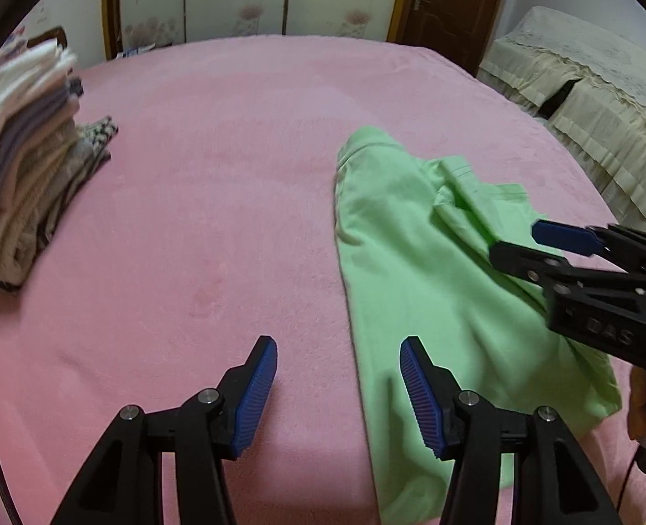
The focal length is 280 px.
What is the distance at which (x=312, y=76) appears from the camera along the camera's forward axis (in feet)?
1.57

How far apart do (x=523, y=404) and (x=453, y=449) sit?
134 mm

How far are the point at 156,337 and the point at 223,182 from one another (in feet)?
0.50

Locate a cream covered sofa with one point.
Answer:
[601,99]

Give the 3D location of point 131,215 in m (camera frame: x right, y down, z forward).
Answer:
(-0.178, -0.045, 0.215)

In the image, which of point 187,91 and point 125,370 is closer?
point 125,370

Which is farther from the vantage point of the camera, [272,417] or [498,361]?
[498,361]

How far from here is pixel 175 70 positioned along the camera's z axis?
55.8 centimetres

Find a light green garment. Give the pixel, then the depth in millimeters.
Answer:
(428, 273), 194 millimeters

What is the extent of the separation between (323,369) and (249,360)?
62 millimetres

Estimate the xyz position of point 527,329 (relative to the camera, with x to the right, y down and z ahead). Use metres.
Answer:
(0.154, 0.050, 0.166)

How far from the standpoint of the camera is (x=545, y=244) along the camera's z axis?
156mm

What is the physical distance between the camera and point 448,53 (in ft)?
6.13

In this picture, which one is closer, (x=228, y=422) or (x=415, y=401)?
(x=228, y=422)

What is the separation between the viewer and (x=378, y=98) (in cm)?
41.4

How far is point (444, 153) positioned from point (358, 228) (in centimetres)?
20.0

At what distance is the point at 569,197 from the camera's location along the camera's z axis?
0.30 meters

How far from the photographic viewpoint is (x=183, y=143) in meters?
0.29

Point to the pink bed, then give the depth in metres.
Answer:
(209, 217), 0.215 metres

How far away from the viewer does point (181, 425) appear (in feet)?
0.20
